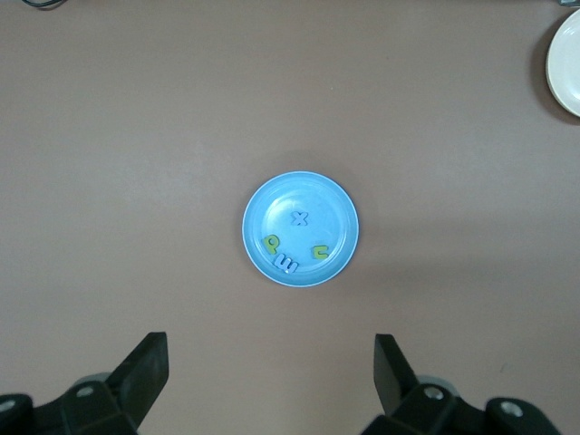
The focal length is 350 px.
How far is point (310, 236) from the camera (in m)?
0.625
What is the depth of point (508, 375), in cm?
65.0
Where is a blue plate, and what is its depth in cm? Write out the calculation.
Position in the image: (301, 221)
Opposite edges: (242, 229), (358, 229)
Size in the image = 358 - 242 = 116 px
Actual size: about 19.9 cm
Depth = focal length * actual size / size in the image = 350 * 19.9 / 116 = 60.0 cm
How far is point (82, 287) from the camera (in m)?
0.631
